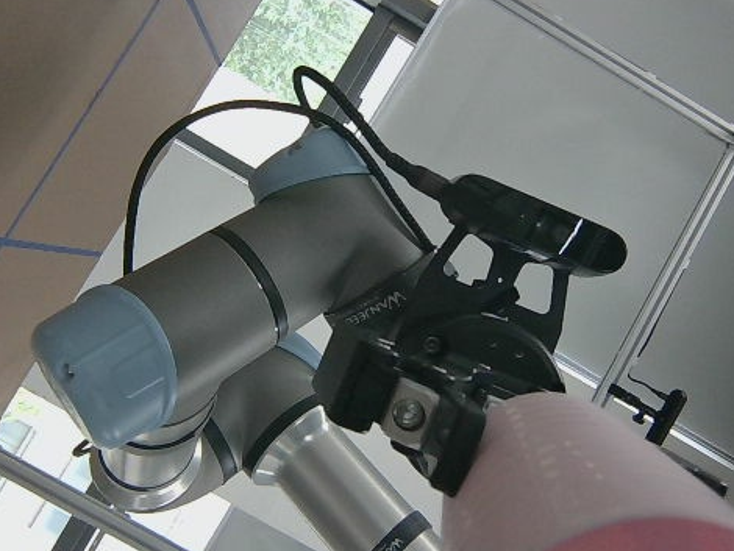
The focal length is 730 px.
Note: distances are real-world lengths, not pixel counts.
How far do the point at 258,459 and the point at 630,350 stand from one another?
2.986ft

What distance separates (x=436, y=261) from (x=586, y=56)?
1120mm

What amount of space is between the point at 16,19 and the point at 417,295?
512 mm

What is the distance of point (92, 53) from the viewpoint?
2.718ft

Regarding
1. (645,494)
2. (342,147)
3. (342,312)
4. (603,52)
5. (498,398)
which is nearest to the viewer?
(645,494)

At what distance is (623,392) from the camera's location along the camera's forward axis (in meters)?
1.332

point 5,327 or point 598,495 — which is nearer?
point 598,495

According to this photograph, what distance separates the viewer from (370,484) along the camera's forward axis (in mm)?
636

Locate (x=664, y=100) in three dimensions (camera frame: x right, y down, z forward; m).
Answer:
(0.560, -0.329, 1.336)

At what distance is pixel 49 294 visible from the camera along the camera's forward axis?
115.5cm

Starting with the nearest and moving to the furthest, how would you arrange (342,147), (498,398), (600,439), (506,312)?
1. (600,439)
2. (498,398)
3. (506,312)
4. (342,147)

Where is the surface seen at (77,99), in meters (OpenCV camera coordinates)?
(-0.341, -0.208, 0.860)

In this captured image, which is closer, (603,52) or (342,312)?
(342,312)

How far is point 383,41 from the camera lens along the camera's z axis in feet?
8.940

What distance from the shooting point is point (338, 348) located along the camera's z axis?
24.6 centimetres

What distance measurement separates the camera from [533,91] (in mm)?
2638

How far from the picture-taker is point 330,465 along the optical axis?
0.633 meters

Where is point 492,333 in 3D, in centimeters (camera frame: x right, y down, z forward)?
(5.7, 2.6, 32.7)

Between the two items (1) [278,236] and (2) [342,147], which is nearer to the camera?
(1) [278,236]

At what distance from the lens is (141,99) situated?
3.423 ft

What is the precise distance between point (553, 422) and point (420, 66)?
8.480 ft

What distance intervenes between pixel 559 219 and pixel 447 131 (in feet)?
7.666

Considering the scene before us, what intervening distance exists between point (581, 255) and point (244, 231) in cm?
19.8
